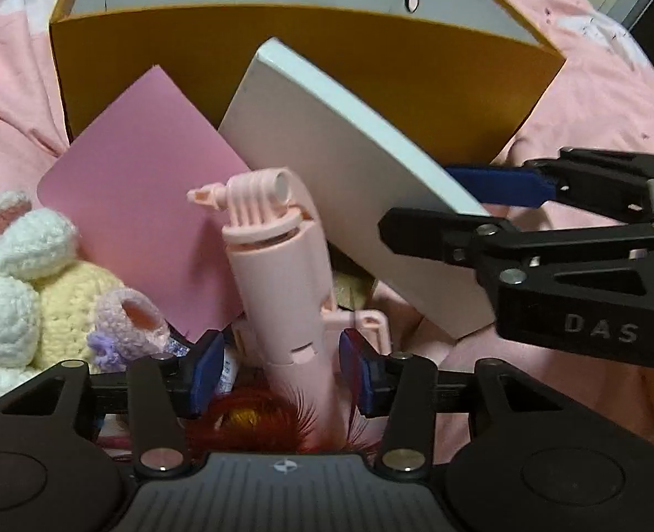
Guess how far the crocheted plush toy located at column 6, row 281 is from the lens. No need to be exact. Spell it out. ten centimetres
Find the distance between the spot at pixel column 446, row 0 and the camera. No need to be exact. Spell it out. twenty-nine centimetres
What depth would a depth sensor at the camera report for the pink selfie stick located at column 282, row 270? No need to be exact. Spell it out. thirteen centimetres
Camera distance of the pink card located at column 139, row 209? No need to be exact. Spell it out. fourteen centimetres
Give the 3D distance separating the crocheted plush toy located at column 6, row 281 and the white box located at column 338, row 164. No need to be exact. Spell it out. thirteen centimetres
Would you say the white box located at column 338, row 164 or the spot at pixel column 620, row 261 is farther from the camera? the white box located at column 338, row 164
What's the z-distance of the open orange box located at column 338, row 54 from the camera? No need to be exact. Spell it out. eighteen centimetres
